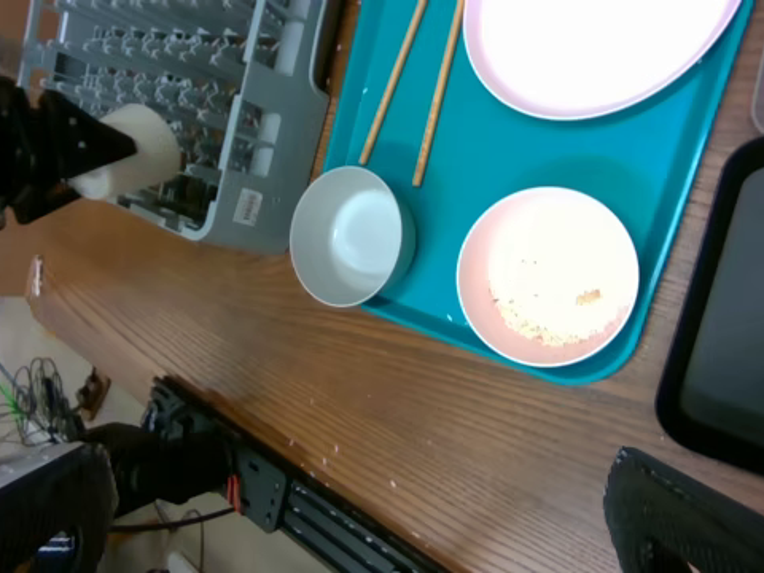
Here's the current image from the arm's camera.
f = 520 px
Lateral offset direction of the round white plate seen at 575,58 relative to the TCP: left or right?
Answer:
Right
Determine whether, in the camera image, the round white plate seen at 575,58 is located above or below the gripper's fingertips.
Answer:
Above
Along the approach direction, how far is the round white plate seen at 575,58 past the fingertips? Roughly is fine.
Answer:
34 cm
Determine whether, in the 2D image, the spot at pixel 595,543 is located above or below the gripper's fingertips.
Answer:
Below
